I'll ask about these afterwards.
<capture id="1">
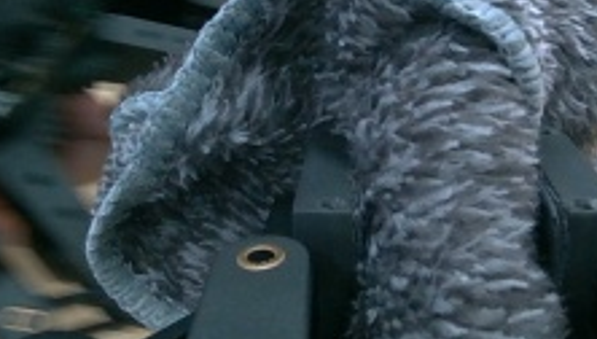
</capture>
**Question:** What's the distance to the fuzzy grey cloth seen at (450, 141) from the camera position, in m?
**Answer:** 0.076

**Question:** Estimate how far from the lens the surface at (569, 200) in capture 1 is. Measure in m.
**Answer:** 0.071

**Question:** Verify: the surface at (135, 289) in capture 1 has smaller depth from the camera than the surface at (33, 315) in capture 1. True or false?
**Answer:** True

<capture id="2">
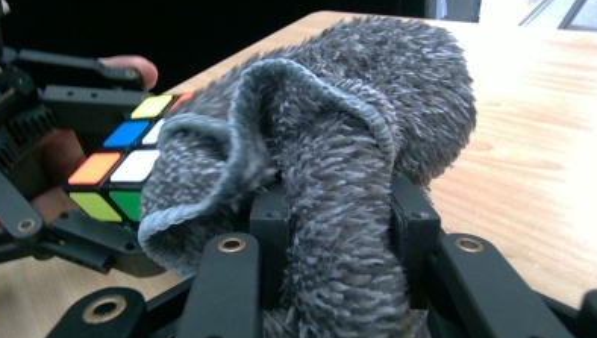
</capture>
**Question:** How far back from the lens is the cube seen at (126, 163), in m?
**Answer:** 0.110

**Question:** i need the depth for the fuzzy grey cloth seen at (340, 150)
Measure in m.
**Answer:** 0.078

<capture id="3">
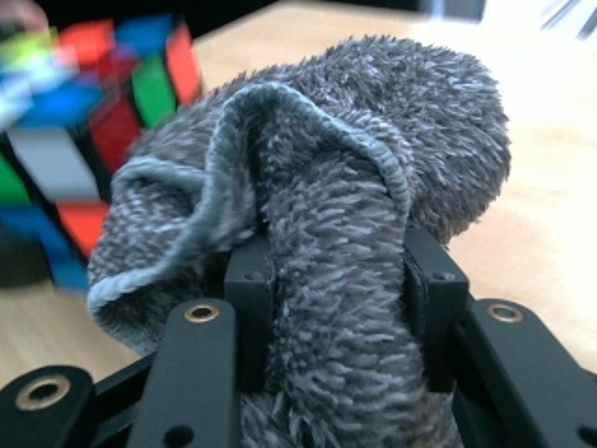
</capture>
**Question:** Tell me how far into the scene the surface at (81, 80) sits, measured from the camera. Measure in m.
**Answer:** 0.088

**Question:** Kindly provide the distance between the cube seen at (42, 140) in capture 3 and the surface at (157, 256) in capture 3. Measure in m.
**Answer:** 0.031

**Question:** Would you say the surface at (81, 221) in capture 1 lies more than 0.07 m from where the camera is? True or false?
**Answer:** True

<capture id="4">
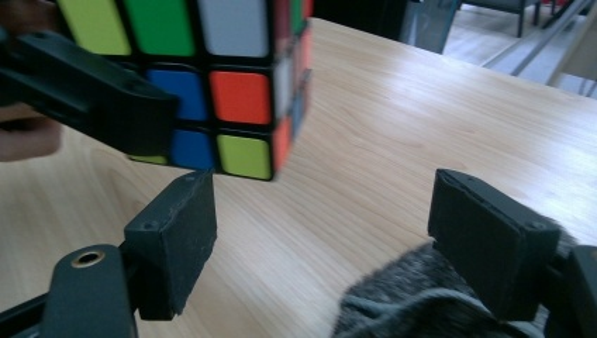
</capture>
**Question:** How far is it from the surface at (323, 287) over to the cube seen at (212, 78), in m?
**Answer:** 0.149

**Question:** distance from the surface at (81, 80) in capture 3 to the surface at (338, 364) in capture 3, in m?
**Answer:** 0.080

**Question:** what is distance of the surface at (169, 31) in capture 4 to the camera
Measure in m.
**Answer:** 0.063

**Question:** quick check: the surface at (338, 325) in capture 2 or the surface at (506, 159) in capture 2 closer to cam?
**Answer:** surface at (338, 325) in capture 2

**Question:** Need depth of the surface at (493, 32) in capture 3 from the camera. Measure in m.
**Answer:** 0.431

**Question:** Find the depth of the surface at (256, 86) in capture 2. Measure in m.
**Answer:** 0.085

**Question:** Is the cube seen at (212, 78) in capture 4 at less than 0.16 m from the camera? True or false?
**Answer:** True

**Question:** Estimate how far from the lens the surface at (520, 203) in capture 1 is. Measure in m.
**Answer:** 0.073

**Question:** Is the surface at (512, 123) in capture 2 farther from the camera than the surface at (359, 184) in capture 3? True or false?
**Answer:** True

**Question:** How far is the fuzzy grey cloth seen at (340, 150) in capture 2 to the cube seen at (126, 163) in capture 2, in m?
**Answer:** 0.074

